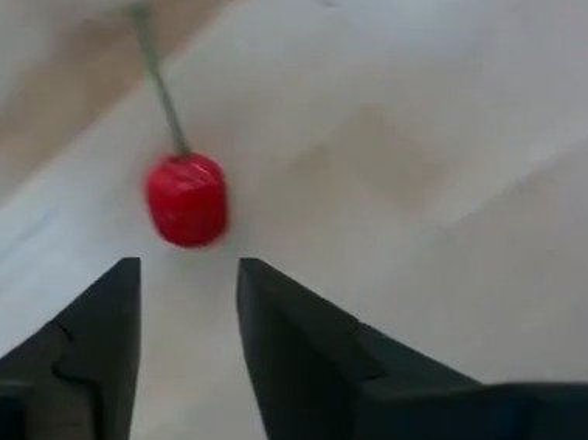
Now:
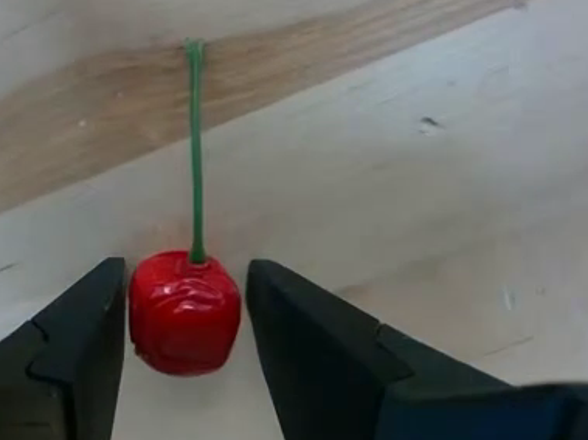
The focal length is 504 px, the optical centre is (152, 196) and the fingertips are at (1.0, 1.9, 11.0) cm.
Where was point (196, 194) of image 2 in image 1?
[170, 111]
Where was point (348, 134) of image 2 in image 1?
[269, 29]
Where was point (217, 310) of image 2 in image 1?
[207, 184]
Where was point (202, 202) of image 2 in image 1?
[176, 116]
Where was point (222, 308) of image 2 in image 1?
[210, 183]
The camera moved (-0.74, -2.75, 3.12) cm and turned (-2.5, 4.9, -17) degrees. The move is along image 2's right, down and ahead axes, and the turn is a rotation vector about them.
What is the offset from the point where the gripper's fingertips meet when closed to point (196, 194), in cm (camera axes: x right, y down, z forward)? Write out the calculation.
Match in image 1: (170, 111)
Lens distortion: small
Corrected for the turn = (170, 111) rotated by (2.5, -4.9, 17) degrees = (155, 91)
Parallax in y = 91 - 194 = -103 px
Pixels from centre = 91 - 196 = -105 px
Depth = (focal length * move down - pixels from centre * move ahead) / parallax = (504 * (-2.75) - (-105) * 3.12) / (-103) = (-1386 - (-327.6)) / (-103) = -1058.4 / (-103) = 10.3 cm
Right of the camera = (x - centre x) * depth / focal length = (196 - 152) * 10.3 / 504 = 0.9 cm
Down from the camera = (y - centre y) * depth / focal length = (194 - 196) * 10.3 / 504 = 0.0 cm
From the fingertips = (right, down, depth) - fingertips = (0.9, 0.0, 10.3) - (1.0, 1.9, 11.0) = (-0.1, -1.9, -0.7) cm
Between the fingers? no
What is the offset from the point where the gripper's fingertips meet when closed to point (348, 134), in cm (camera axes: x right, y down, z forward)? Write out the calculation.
Match in image 1: (269, 29)
Lens distortion: small
Corrected for the turn = (269, 29) rotated by (2.5, -4.9, 17) degrees = (273, 43)
Parallax in y = 43 - 134 = -91 px
Pixels from centre = 43 - 196 = -153 px
Depth = (focal length * move down - pixels from centre * move ahead) / parallax = (504 * (-2.75) - (-153) * 3.12) / (-91) = (-1386 - (-477.36)) / (-91) = -908.64 / (-91) = 10.0 cm
Right of the camera = (x - centre x) * depth / focal length = (348 - 152) * 10.0 / 504 = 3.9 cm
Down from the camera = (y - centre y) * depth / focal length = (134 - 196) * 10.0 / 504 = -1.2 cm
From the fingertips = (right, down, depth) - fingertips = (3.9, -1.2, 10.0) - (1.0, 1.9, 11.0) = (2.9, -3.1, -1.0) cm
Between the fingers? no
